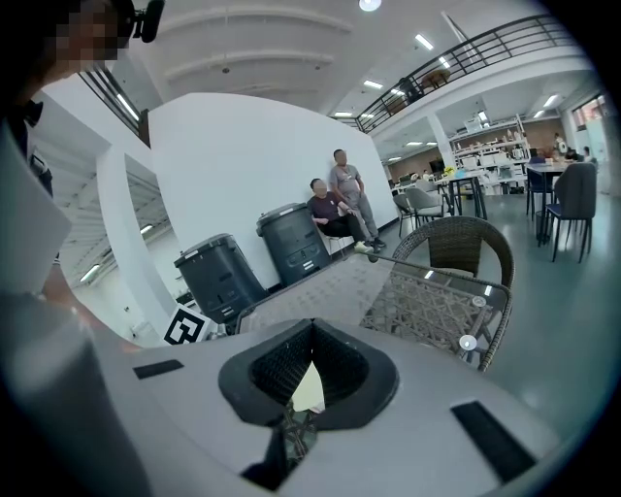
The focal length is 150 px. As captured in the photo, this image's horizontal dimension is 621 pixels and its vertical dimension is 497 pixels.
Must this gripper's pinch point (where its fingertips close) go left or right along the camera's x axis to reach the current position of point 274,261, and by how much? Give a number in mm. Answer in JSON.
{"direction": "left", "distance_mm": 388}

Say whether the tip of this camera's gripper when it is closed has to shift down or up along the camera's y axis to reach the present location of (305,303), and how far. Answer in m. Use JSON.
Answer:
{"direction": "down", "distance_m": 0.142}

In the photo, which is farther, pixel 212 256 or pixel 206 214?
pixel 206 214

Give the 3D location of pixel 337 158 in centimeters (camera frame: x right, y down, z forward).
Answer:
(38.1, -135.8, 200.7)

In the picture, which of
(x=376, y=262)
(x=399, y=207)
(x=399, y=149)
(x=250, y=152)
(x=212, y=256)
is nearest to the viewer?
(x=376, y=262)

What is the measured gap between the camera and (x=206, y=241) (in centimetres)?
114.3

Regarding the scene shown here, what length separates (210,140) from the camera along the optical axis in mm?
1531

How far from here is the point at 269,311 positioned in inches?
20.84

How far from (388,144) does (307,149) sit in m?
5.024

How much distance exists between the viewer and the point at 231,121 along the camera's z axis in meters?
1.604

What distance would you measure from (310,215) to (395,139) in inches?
226.65

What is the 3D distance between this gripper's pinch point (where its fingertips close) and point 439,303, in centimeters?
35.6

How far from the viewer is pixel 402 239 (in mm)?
2119

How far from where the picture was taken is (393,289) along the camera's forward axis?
0.387 meters

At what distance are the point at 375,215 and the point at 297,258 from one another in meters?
2.024

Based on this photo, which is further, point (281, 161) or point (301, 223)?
point (281, 161)

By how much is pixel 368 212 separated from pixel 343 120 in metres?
4.625

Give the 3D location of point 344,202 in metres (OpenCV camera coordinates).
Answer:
(0.505, -0.706, 2.170)

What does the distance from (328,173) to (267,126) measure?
1.225 m

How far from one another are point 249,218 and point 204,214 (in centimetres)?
61.0

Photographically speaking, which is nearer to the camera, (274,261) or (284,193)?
(274,261)

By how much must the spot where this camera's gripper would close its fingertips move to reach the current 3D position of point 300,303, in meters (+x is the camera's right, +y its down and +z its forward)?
(-0.035, 0.146, 0.404)

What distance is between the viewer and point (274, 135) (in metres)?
1.872

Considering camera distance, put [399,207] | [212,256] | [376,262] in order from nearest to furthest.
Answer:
[376,262]
[212,256]
[399,207]

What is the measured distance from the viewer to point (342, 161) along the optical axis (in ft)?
6.603

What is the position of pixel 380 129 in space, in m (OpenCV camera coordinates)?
(2.177, -3.761, 3.647)

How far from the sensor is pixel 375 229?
227.1 centimetres
